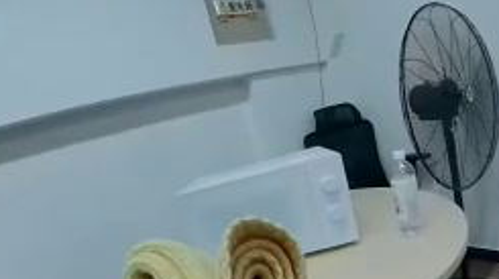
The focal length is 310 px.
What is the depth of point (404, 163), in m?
0.716
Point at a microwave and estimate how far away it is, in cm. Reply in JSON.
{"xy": [302, 194], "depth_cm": 78.5}
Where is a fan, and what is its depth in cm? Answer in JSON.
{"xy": [447, 70], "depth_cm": 108.9}
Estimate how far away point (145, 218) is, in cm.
167.2
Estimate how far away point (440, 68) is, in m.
1.101
